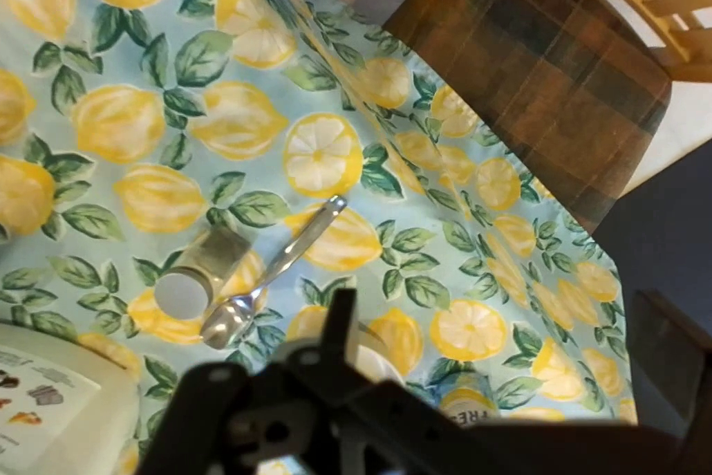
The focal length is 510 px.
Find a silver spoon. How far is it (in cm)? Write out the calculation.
Location: (225, 323)
Edge pixels: (205, 343), (346, 201)
Size in the image = √((346 - 205)² + (343 - 201)²) = 200 px
True size ≈ 20.1 cm
Depth = focal length × true size / size in the image = 510 × 20.1 / 200 = 51.3 cm
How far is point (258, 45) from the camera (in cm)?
42.4
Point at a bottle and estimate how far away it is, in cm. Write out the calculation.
Location: (191, 282)
Edge pixels: (180, 255), (221, 289)
Size in the image = √((221 - 180)² + (289 - 255)²) = 53 px
True size ≈ 4.1 cm
Depth = focal length × true size / size in the image = 510 × 4.1 / 53 = 39.5 cm
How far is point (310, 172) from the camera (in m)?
0.464
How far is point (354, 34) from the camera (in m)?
0.686
